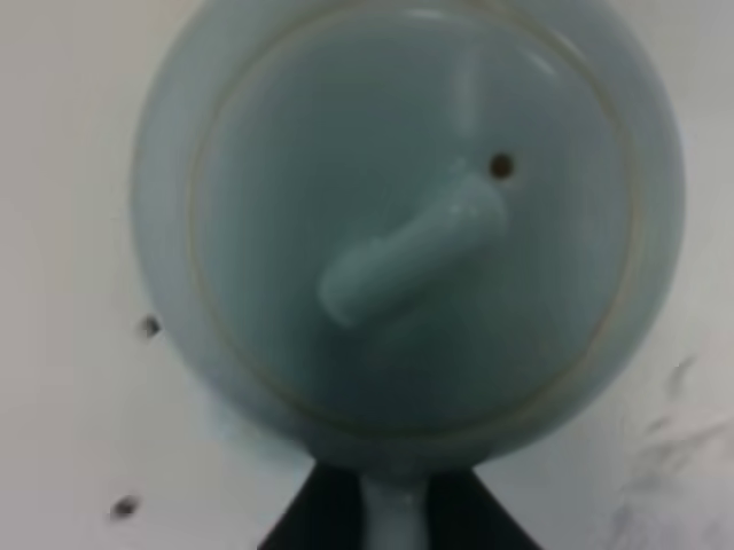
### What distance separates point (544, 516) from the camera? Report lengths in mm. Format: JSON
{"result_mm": 246}

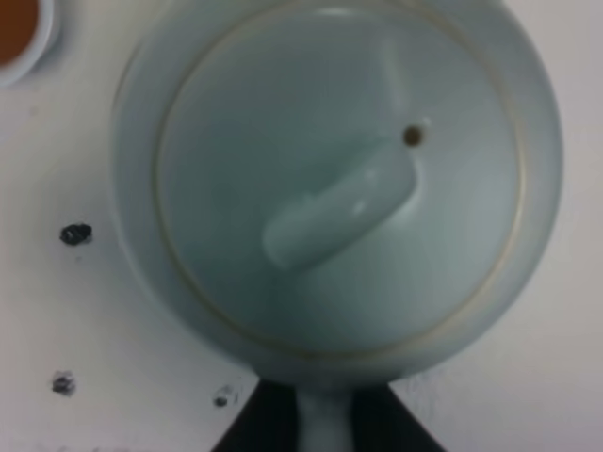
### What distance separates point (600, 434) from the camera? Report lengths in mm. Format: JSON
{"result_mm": 246}

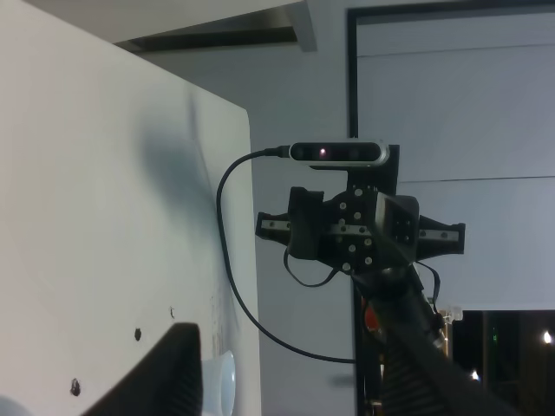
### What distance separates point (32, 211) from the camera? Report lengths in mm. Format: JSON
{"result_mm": 277}

